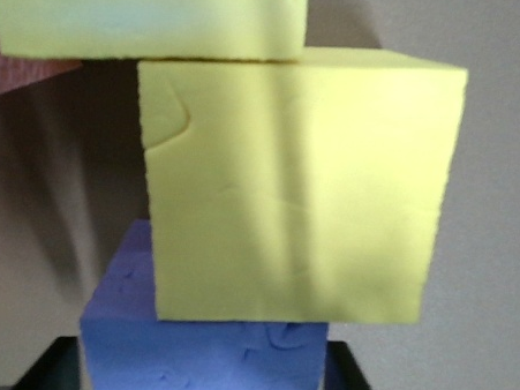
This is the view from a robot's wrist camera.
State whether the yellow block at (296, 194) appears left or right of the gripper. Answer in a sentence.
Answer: To center on the yellow block at (296, 194), the arm must translate right.
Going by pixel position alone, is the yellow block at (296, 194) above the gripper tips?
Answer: Yes.
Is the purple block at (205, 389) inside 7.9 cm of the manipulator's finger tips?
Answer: yes
